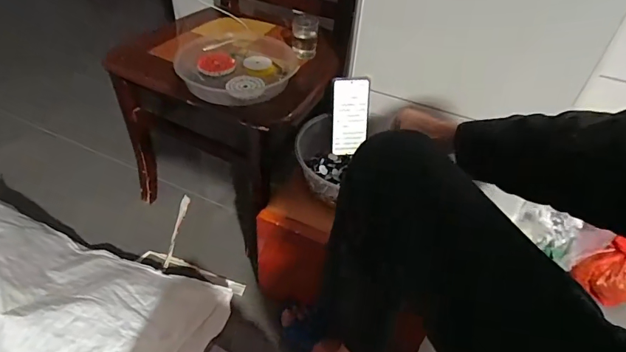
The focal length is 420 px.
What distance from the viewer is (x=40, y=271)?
0.768m

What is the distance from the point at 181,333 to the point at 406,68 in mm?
625

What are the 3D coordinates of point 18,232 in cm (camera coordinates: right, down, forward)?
(-59.2, 11.3, 81.9)

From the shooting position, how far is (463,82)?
0.796 metres

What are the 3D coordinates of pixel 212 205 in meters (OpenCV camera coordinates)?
(-0.277, 0.081, 1.138)

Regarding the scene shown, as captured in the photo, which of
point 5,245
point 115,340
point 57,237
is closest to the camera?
point 115,340

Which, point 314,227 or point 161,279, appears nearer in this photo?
point 314,227

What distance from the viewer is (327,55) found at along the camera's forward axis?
0.904m

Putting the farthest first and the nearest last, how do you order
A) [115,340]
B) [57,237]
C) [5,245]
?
[57,237], [5,245], [115,340]

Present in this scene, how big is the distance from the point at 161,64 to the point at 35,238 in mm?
443

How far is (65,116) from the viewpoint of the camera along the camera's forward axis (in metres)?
1.437

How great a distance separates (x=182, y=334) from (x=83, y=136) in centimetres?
97.0

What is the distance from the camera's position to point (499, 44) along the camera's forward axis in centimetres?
72.2

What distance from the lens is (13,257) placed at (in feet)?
2.446

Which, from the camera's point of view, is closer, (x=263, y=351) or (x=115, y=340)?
(x=115, y=340)

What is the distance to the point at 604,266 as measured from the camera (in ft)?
3.117

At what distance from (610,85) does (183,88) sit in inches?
36.44

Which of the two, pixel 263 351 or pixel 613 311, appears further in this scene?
pixel 613 311

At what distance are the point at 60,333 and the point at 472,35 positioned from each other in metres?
0.828

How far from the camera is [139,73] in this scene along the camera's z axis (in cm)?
81.5

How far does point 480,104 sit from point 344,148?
0.914 feet

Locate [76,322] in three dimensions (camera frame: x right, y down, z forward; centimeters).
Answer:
(-39.0, 24.2, 67.2)

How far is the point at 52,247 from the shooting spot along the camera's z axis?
85.4 centimetres
